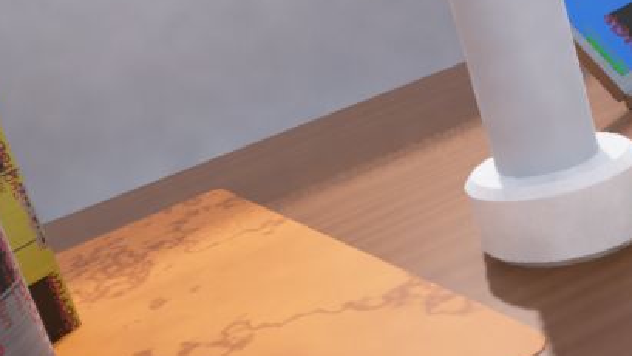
Q: closer to camera: pixel (317,68) or pixel (535,256)?
A: pixel (535,256)
Q: I'm trying to figure out if pixel (297,304) or pixel (509,44) is closer to the camera. Which?
A: pixel (509,44)
Q: Compute the depth of pixel (516,130) in camera coordinates. Use cm. Number only.
A: 31.4
Q: Please determine whether pixel (495,30) is closer to the camera than pixel (438,68). Return a boolean.
A: true
